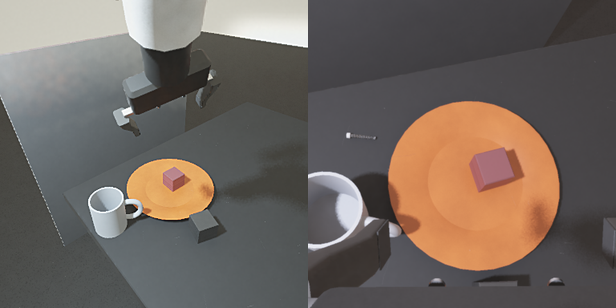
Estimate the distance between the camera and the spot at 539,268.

16.0 inches

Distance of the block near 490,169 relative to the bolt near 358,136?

6.3 inches

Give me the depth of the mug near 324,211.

15.2 inches

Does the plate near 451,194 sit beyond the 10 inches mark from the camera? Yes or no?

yes

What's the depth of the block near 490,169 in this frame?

15.5 inches

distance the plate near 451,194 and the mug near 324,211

5.4 inches

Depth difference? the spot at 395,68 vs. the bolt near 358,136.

26.0 inches

